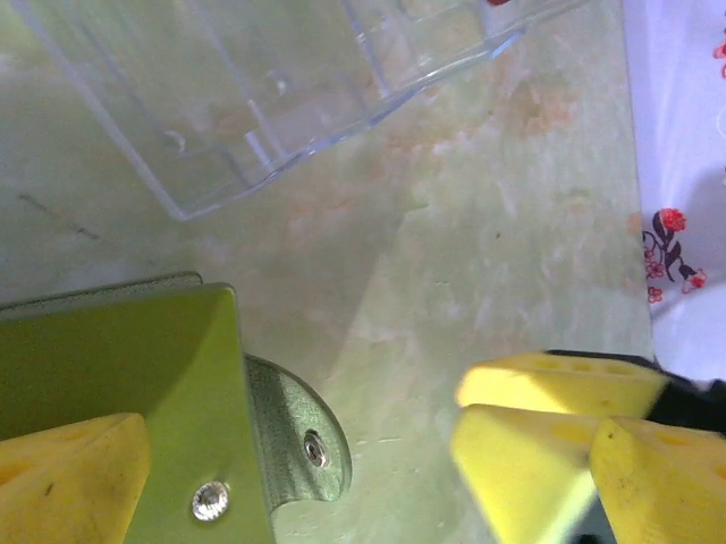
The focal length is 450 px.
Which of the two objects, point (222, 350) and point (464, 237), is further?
point (464, 237)

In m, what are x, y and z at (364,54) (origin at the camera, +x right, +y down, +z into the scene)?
(0.001, -0.090, 0.184)

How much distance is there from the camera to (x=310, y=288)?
0.518 ft

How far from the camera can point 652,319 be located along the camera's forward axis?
55.8cm

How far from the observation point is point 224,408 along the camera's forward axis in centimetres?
10.9

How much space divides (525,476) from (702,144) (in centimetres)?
55.9

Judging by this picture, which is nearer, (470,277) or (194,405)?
(194,405)

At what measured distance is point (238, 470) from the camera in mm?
110

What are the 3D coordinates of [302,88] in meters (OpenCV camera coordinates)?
(-0.022, -0.066, 0.160)

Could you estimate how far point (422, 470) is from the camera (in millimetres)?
198

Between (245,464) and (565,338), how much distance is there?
279 mm

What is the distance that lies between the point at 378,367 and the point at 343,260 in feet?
0.154

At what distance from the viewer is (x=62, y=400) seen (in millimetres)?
89

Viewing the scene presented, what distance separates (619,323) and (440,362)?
30.1 centimetres

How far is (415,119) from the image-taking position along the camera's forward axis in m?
0.207

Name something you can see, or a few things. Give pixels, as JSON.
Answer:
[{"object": "metal snap", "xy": [317, 451]}, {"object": "clear plastic tray", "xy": [227, 91]}]

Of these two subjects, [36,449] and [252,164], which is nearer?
[36,449]

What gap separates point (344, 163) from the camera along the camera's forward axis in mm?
173
